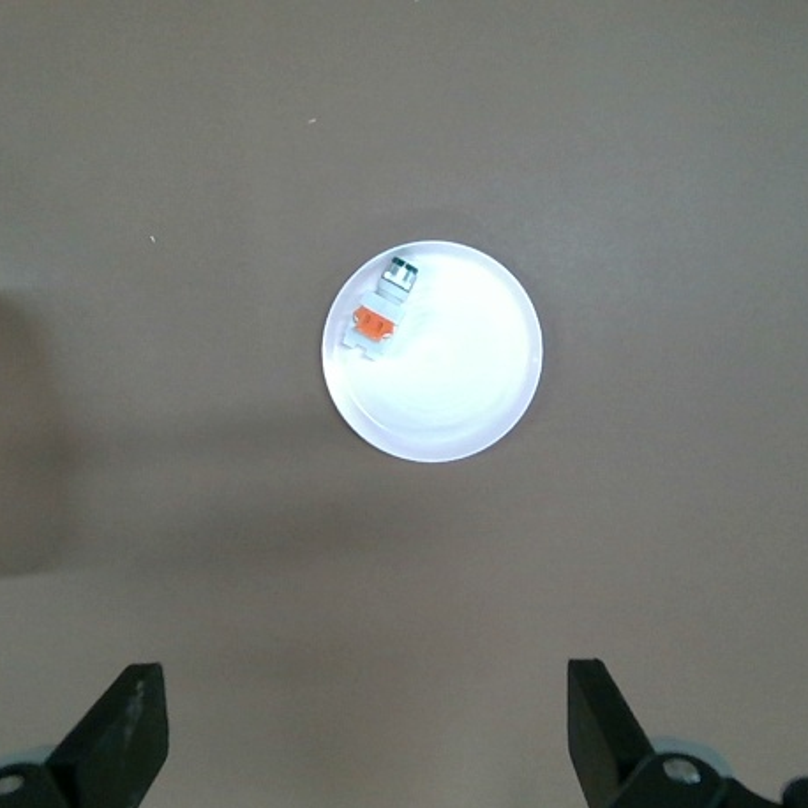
Q: In the eye-in-hand camera, how far vertically is the white plate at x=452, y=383 from the gripper's approach line, in m? Just the number. Count up as positive.
A: 0.047
Q: Would moving the gripper 0.55 metres in its pointing direction leave it still before the white plate?
A: No.
Q: Determine if the white plate is positioned left of the end effector.
A: No.
